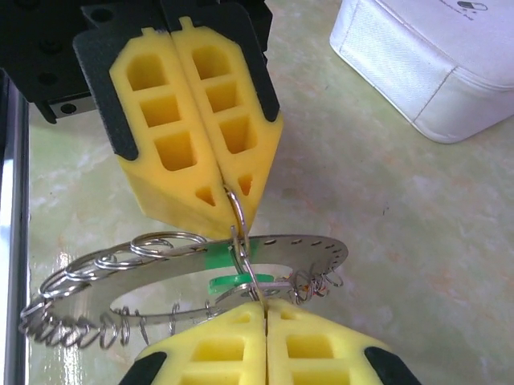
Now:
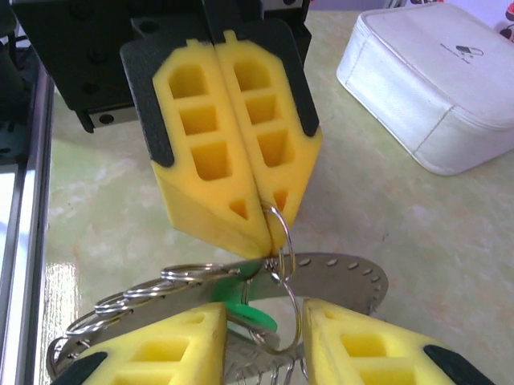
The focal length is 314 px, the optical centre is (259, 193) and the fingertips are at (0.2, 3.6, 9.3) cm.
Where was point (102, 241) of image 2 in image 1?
[88, 229]
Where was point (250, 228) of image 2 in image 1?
[218, 214]
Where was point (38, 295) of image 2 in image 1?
[24, 290]
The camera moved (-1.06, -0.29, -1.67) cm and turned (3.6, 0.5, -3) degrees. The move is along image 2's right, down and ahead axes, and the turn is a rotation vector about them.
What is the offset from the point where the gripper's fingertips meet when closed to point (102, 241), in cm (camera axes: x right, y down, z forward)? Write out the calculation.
In image 1: (88, 229)
Lens distortion: small
Corrected for the turn = (88, 229) rotated by (-3.6, -0.5, 3) degrees = (81, 240)
Shift in x = 81 - 102 = -21 px
Pixels from centre = 81 - 259 = -178 px
Depth = (focal length × move right - pixels from centre × move ahead) / shift = (314 × (-1.06) - (-178) × (-1.67)) / (-21) = (-332.84 - 297.26) / (-21) = -630.1 / (-21) = 30.0 cm
Right of the camera = (x - centre x) × depth / focal length = (102 - 259) × 30.0 / 314 = -15.0 cm
Down from the camera = (y - centre y) × depth / focal length = (241 - 193) × 30.0 / 314 = 4.6 cm
From the fingertips = (right, down, depth) - fingertips = (-15.0, 4.6, 30.0) - (0.2, 3.6, 9.3) = (-15.2, 1.0, 20.7) cm
Between the fingers? no
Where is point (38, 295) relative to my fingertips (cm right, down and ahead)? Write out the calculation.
In image 1: (24, 290)
Lens distortion: small
Corrected for the turn = (24, 290) rotated by (-3.6, -0.5, 3) degrees = (9, 300)
Shift in x = 9 - 38 = -29 px
Pixels from centre = 9 - 259 = -250 px
Depth = (focal length × move right - pixels from centre × move ahead) / shift = (314 × (-1.06) - (-250) × (-1.67)) / (-29) = (-332.84 - 417.5) / (-29) = -750.34 / (-29) = 25.9 cm
Right of the camera ≈ -18.5 cm
Down from the camera ≈ 8.6 cm
From the fingertips = (right, down, depth) - fingertips = (-18.5, 8.6, 25.9) - (0.2, 3.6, 9.3) = (-18.7, 5.0, 16.6) cm
Between the fingers? no
